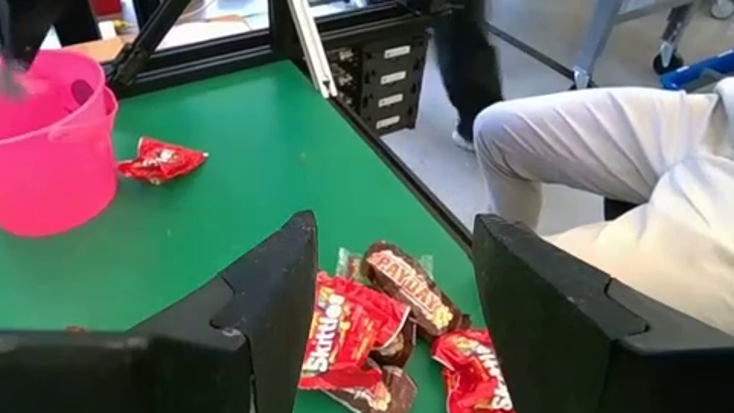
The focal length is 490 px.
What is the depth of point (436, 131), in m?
1.901
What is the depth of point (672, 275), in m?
0.567
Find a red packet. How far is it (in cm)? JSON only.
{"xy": [166, 162], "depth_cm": 48.5}
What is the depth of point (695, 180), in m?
0.639
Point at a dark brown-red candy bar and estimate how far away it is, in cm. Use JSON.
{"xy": [396, 273], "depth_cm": 37.1}
